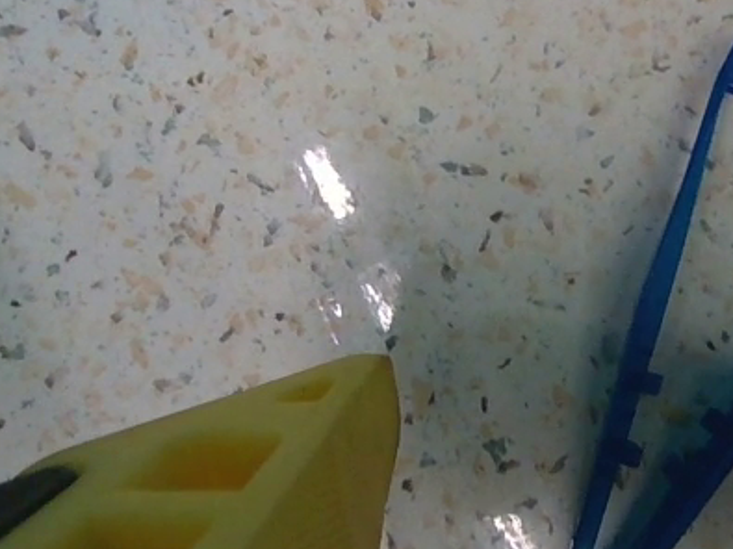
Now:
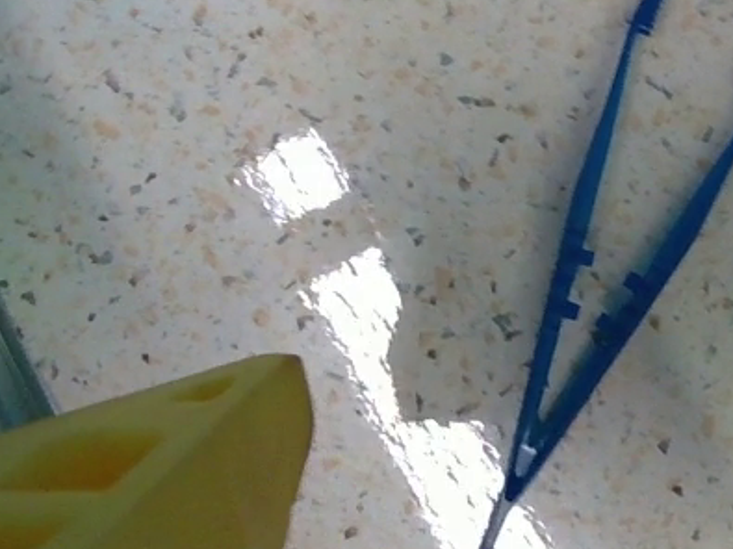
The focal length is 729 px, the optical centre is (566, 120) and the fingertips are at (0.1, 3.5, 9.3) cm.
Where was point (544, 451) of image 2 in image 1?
out of view
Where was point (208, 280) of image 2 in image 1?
[138, 384]
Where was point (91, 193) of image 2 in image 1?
[2, 273]
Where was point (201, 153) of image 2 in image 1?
[130, 226]
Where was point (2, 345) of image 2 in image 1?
out of view
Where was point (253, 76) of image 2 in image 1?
[192, 133]
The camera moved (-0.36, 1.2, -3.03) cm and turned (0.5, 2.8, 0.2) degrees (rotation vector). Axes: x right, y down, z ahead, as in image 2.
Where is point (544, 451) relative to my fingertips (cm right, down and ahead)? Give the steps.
Same point in image 1: out of view, so can't triangulate
Estimated depth: about 13.5 cm
Right of the camera = (x - centre x) * depth / focal length = (544 - 566) * 13.5 / 729 = -0.4 cm
Down from the camera = (y - centre y) * depth / focal length = (451 - 120) * 13.5 / 729 = 6.1 cm
Offset = (right, down, depth) - fingertips = (-0.4, 6.1, 13.5) - (0.1, 3.5, 9.3) = (-0.5, 2.6, 4.2) cm
Is that point where the fingertips would close? no
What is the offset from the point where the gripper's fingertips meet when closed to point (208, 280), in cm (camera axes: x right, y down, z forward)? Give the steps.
Same point in image 1: (138, 384)
Lens distortion: small
Corrected for the turn = (138, 384) rotated by (-0.5, -2.8, -0.2) degrees = (88, 401)
Shift in y = 401 - 280 = 121 px
Pixels from centre = 401 - 120 = 281 px
Depth = (focal length * move down - pixels from centre * move ahead) / shift = (729 * 1.2 - 281 * (-3.03)) / 121 = (874.8 - (-851.43)) / 121 = 1726.23 / 121 = 14.3 cm
Right of the camera = (x - centre x) * depth / focal length = (208 - 566) * 14.3 / 729 = -7.0 cm
Down from the camera = (y - centre y) * depth / focal length = (280 - 120) * 14.3 / 729 = 3.1 cm
Offset = (right, down, depth) - fingertips = (-7.0, 3.1, 14.3) - (0.1, 3.5, 9.3) = (-7.1, -0.4, 5.0) cm
Is that point where the fingertips would close? no
